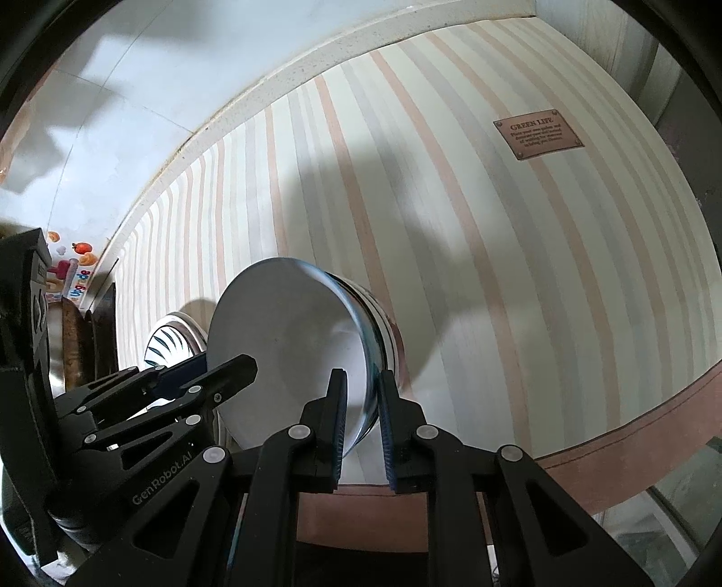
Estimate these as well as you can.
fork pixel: not in view
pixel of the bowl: (289, 347)
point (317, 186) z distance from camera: 25.6 centimetres
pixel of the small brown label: (538, 138)
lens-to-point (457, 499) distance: 4.9 centimetres
